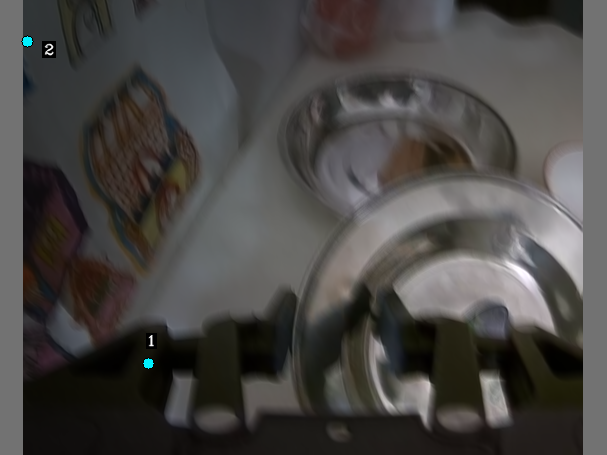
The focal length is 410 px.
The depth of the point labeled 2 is 12.5 cm.
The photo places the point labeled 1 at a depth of 8.0 cm.
